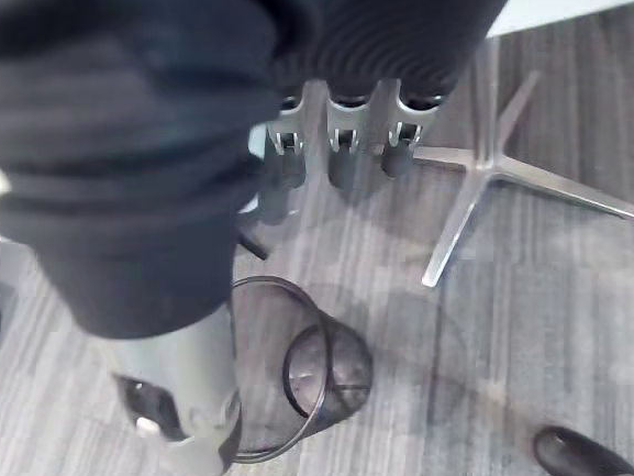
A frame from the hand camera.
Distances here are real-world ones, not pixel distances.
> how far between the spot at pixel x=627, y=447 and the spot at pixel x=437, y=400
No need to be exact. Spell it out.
twenty-five centimetres
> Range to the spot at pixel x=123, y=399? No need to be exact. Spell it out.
six centimetres
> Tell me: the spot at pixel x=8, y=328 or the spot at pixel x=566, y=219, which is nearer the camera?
the spot at pixel x=566, y=219
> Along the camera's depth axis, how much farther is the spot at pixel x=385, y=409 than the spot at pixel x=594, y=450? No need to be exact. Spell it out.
fourteen centimetres
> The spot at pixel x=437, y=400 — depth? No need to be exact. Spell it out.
fifty-five centimetres
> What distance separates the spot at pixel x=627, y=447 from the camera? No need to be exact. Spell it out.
forty-five centimetres
